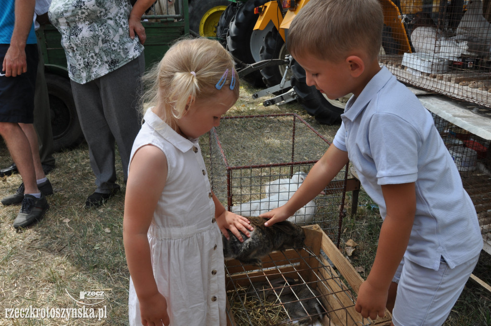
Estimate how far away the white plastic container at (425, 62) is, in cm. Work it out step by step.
Opposite edges: (402, 57), (447, 68)
Real size ≈ 35.8 cm
Size in pixels = √((447 - 402)² + (68 - 57)²) = 46 px
Focal length ≈ 370 px
Depth = focal length · real size / size in pixels = 370 · 35.8 / 46 = 288.0 cm
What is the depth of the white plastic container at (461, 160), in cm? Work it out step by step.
Opposite edges: (450, 154), (477, 154)
Real size ≈ 20.7 cm
Size in pixels = 477 - 450 = 27 px
Depth = focal length · real size / size in pixels = 370 · 20.7 / 27 = 283.7 cm
